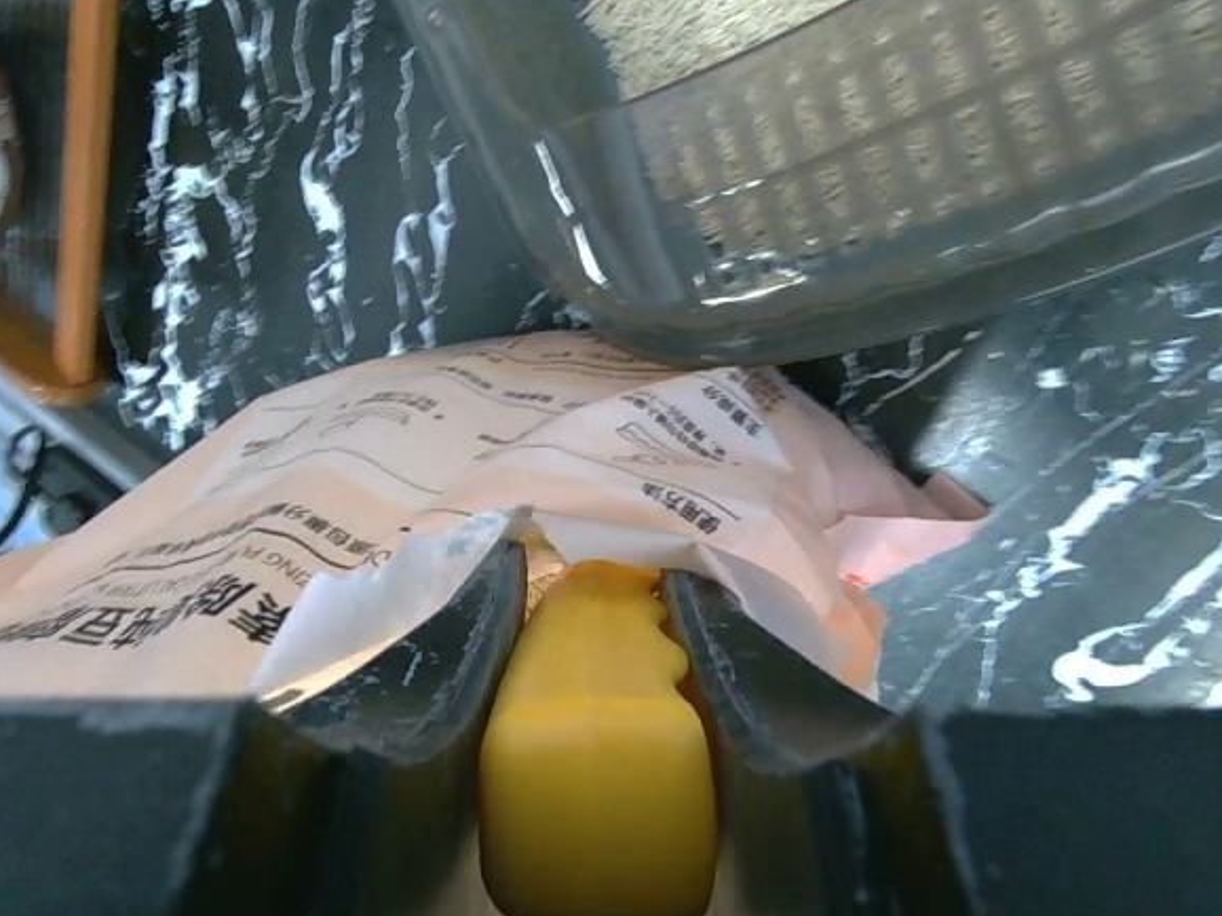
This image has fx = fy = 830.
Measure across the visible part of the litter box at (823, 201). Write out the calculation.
Physical size ≈ 7.5 cm
Edge pixels: (823, 17), (823, 353)
Size in pixels = 353 - 17 = 336 px
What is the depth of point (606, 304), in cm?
21.0
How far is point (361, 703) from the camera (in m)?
0.079
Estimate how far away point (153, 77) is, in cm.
37.4
